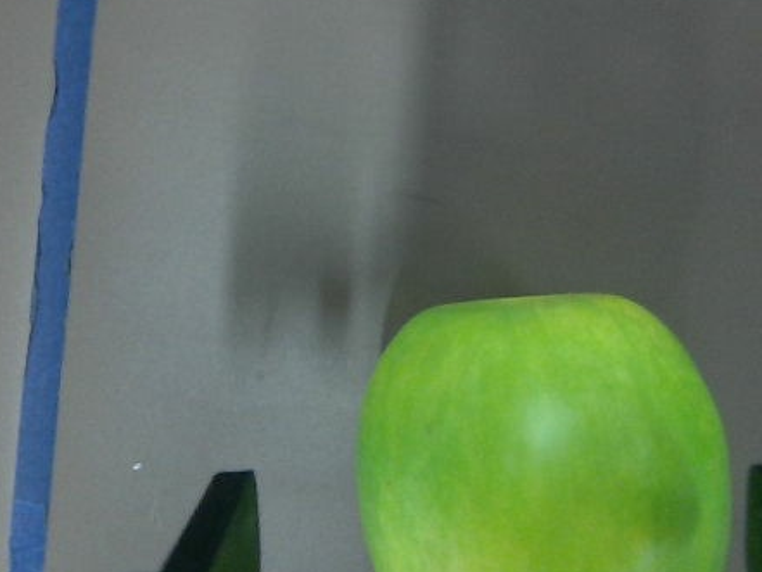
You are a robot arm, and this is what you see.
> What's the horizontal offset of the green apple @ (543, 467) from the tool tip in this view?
0.7 cm to the right.
